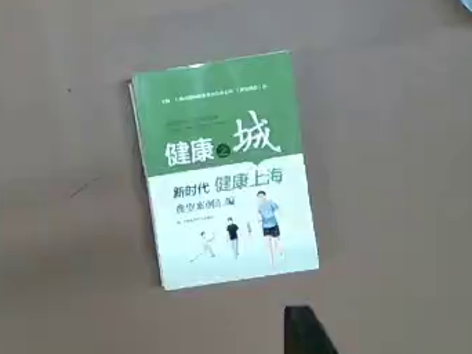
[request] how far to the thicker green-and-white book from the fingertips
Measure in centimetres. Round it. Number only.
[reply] 44
